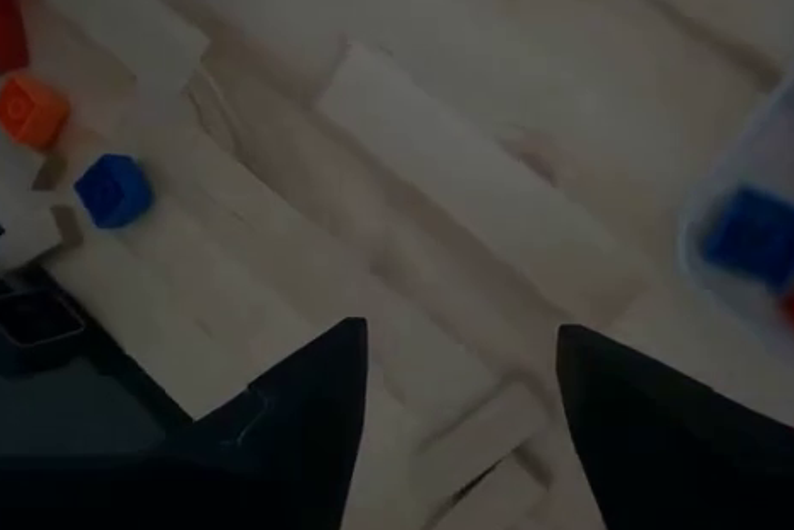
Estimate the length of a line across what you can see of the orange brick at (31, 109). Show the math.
Real size ≈ 3.8 cm
Opposite edges: (14, 138), (46, 85)
Size in pixels = √((46 − 14)² + (138 − 85)²) = 62 px
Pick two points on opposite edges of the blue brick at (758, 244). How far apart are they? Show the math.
Real size ≈ 3.1 cm
Opposite edges: (746, 274), (778, 199)
Size in pixels = √((778 − 746)² + (274 − 199)²) = 82 px
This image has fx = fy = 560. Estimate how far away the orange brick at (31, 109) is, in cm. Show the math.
Depth = focal length × real size / size in pixels = 560 × 3.8 / 62 = 34.3 cm
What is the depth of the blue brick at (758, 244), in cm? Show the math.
Depth = focal length × real size / size in pixels = 560 × 3.1 / 82 = 21.2 cm
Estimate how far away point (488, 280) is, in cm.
27.6
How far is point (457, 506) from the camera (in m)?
0.290
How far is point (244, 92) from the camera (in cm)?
31.1
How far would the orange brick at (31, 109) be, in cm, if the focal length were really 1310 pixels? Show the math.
Depth = focal length × real size / size in pixels = 1310 × 3.8 / 62 = 80.3 cm
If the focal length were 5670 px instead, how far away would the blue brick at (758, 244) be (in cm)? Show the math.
Depth = focal length × real size / size in pixels = 5670 × 3.1 / 82 = 214.4 cm
